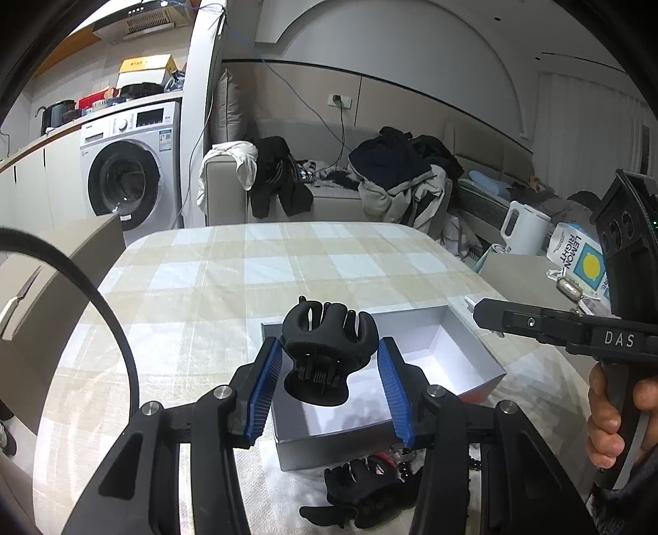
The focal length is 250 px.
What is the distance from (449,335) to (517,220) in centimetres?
86.5

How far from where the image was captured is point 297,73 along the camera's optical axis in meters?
1.33

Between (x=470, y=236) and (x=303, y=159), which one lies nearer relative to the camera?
(x=303, y=159)

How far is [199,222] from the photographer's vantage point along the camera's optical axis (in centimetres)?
117.1

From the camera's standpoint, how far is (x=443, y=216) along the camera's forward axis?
1.47 metres

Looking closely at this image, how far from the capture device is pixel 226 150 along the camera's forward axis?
37.45 inches

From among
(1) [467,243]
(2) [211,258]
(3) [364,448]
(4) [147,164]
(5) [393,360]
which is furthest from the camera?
(1) [467,243]

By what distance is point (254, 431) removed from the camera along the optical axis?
0.218ft

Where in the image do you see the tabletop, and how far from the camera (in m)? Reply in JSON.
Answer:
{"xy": [246, 280], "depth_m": 0.348}

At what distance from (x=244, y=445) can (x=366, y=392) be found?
0.17 meters

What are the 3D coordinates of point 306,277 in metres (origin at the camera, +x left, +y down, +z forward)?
(0.033, -0.004, 0.371)

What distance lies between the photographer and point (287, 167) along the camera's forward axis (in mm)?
1212

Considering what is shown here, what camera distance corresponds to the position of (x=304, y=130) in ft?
4.75

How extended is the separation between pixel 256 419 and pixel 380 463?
0.12 meters

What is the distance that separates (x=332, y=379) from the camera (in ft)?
0.35

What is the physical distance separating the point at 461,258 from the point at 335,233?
144.6 centimetres

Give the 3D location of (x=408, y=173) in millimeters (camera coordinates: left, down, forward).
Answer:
(-428, -579, 1225)

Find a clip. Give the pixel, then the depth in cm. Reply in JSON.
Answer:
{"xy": [329, 350], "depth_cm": 10.6}

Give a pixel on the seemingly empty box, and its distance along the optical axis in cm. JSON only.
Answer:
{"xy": [452, 353], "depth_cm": 22.8}

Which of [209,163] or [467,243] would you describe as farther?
[467,243]
